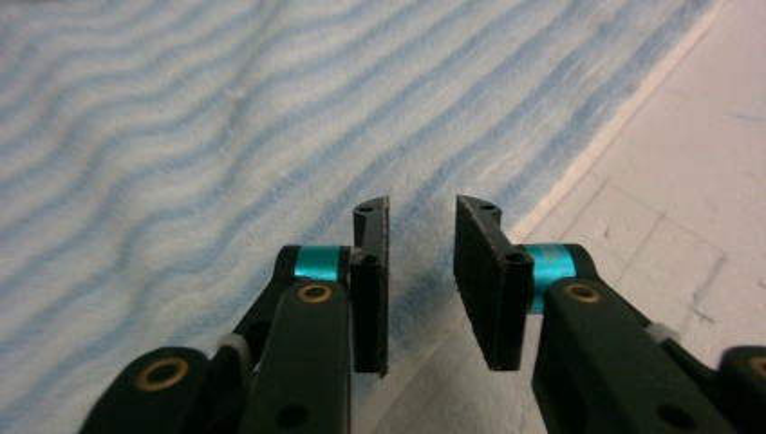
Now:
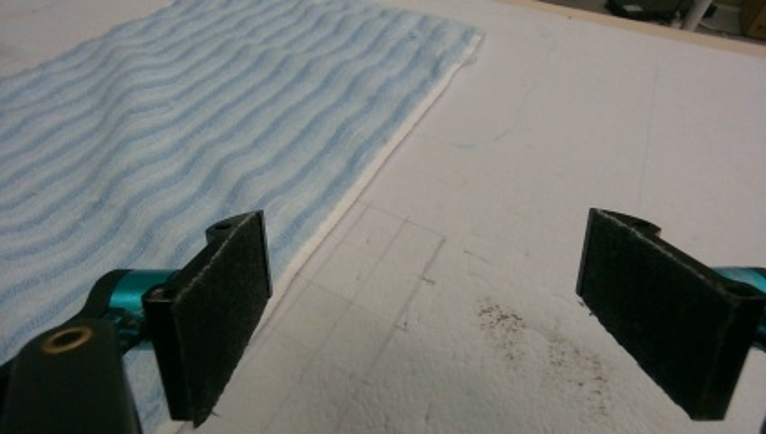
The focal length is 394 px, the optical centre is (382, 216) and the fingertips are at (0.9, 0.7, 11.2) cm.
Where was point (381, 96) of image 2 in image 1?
[618, 24]
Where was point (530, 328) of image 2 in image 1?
out of view
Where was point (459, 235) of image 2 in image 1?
[748, 256]
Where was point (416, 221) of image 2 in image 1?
[678, 220]
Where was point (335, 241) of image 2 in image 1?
[560, 225]
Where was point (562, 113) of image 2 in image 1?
out of view
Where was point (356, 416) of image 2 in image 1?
out of view
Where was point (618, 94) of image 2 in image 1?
out of view
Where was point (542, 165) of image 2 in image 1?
out of view
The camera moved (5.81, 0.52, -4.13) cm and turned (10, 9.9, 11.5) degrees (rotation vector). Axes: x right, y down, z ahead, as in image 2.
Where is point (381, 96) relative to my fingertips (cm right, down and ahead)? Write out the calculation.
In image 1: (618, 24)
Lens distortion: small
With the camera's turn undone = (618, 24) rotated by (-10, -9.9, -11.5) degrees = (492, 83)
Shift in x = 492 - 381 = 111 px
Pixels from centre = 492 - 382 = 110 px
Depth = (focal length * move right - pixels from centre * move ahead) / shift = (394 * 5.81 - 110 * (-4.13)) / 111 = (2289.14 - (-454.3)) / 111 = 2743.44 / 111 = 24.7 cm
Right of the camera = (x - centre x) * depth / focal length = (381 - 382) * 24.7 / 394 = -0.1 cm
Down from the camera = (y - centre y) * depth / focal length = (96 - 216) * 24.7 / 394 = -7.5 cm
Offset = (right, down, depth) - fingertips = (-0.1, -7.5, 24.7) - (0.9, 0.7, 11.2) = (-1.0, -8.2, 13.5) cm
Between the fingers? no
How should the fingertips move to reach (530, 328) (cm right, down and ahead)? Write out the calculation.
In image 1: out of view, so can't triangulate
Depth ≈ 14.7 cm
Right of the camera = (x - centre x) * depth / focal length = (530 - 382) * 14.7 / 394 = 5.5 cm
Down from the camera = (y - centre y) * depth / focal length = (328 - 216) * 14.7 / 394 = 4.2 cm
Offset = (right, down, depth) - fingertips = (5.5, 4.2, 14.7) - (0.9, 0.7, 11.2) = (4.6, 3.5, 3.5) cm
Between the fingers? no
